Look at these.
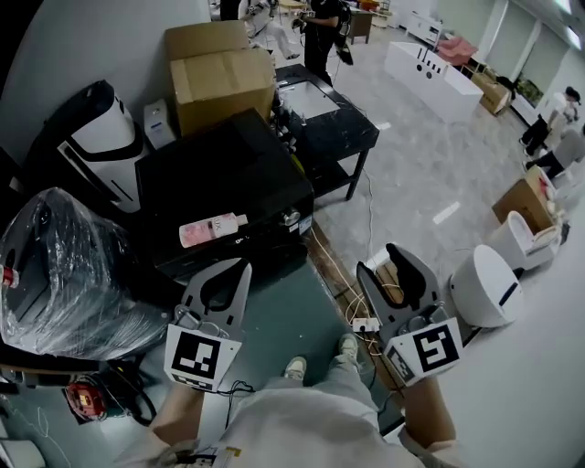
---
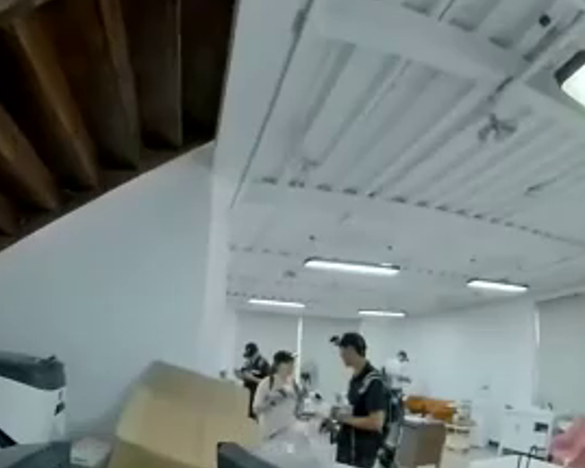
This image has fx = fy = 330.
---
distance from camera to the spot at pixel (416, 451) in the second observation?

roughly 3.77 m

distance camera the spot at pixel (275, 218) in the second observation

roughly 3.45 m

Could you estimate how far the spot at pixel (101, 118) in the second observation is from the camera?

roughly 1.30 m

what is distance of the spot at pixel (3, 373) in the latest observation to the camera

roughly 0.88 m

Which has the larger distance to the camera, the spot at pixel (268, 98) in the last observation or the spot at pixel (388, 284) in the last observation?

the spot at pixel (388, 284) in the last observation

